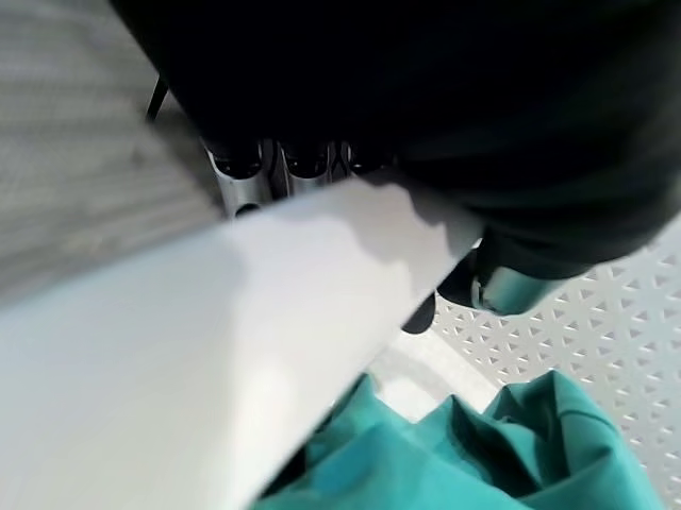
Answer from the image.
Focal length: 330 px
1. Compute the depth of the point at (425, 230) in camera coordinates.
about 2.9 in
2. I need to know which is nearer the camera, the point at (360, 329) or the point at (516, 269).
the point at (360, 329)
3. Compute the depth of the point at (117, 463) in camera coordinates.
about 1.5 in
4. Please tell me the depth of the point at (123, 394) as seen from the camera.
about 1.6 in
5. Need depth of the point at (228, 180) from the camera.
about 4.1 in
